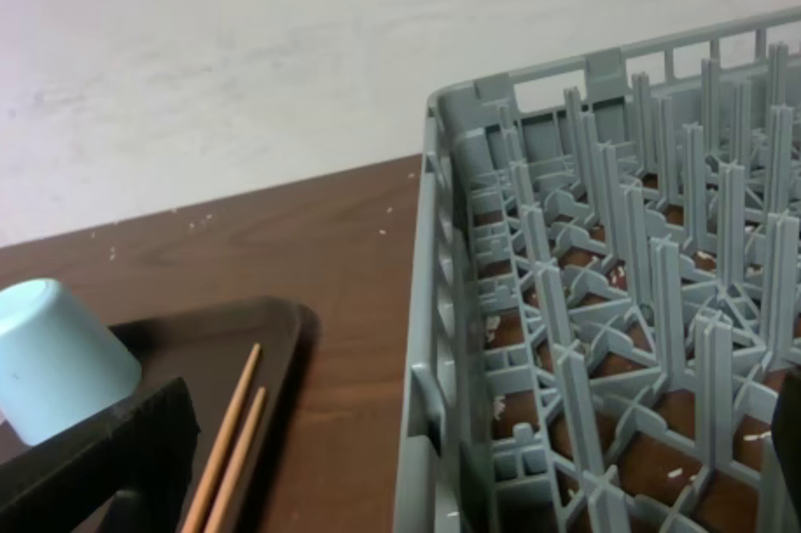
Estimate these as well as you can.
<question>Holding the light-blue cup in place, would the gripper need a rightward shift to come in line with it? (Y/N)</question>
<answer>N</answer>
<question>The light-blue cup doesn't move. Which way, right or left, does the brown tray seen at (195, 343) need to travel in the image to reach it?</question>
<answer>left</answer>
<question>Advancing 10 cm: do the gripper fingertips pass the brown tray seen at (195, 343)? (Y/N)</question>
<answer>N</answer>
